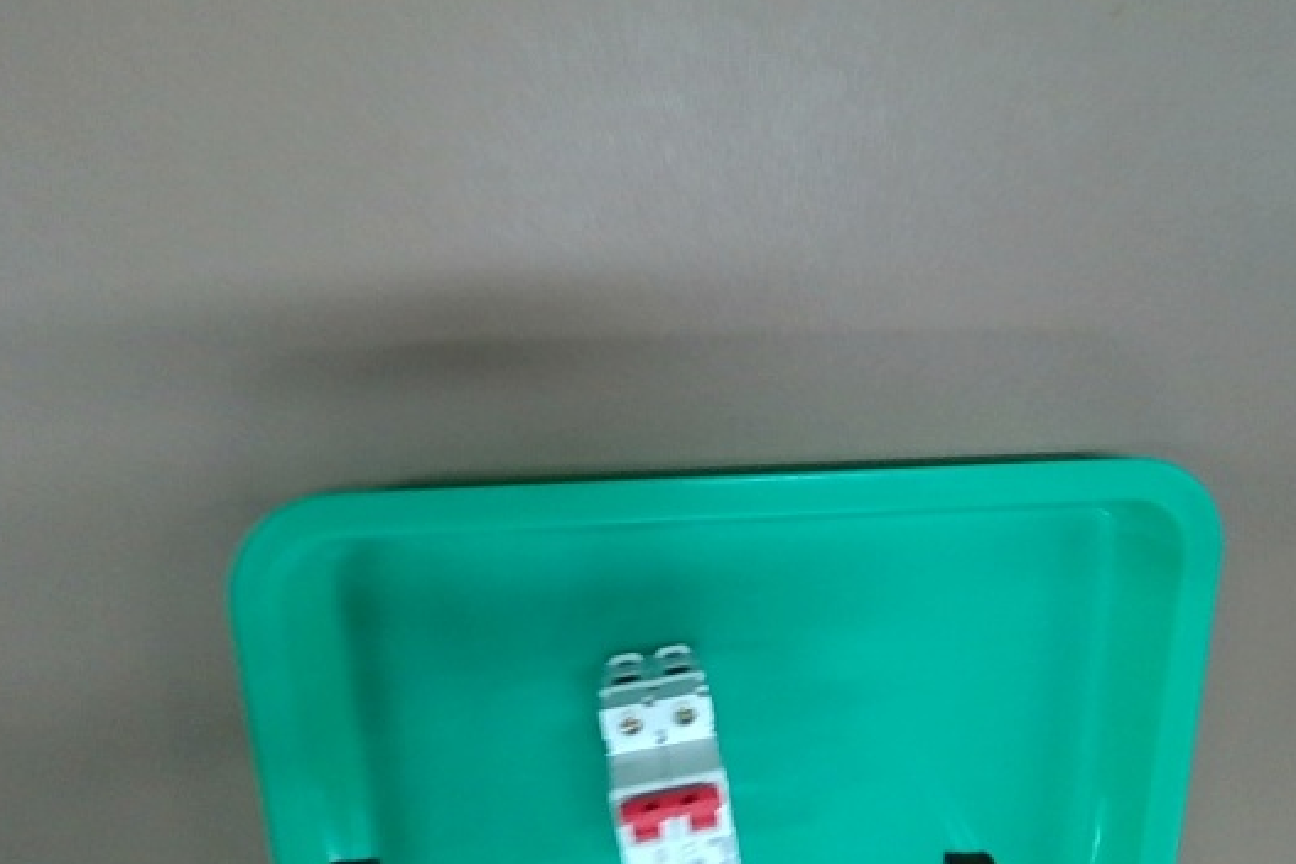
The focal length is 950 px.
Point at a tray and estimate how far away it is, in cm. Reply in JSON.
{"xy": [305, 570], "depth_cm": 30.3}
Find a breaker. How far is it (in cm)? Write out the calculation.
Location: (666, 781)
Opposite edges: (609, 784), (723, 765)
Size in the image = √((723 − 609)² + (784 − 765)²) = 116 px
Actual size ≈ 3.5 cm
Distance = focal length × actual size / size in the image = 950 × 3.5 / 116 = 28.7 cm
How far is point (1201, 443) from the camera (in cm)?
34.9
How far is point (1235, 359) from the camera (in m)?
0.341
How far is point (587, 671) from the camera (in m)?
0.344
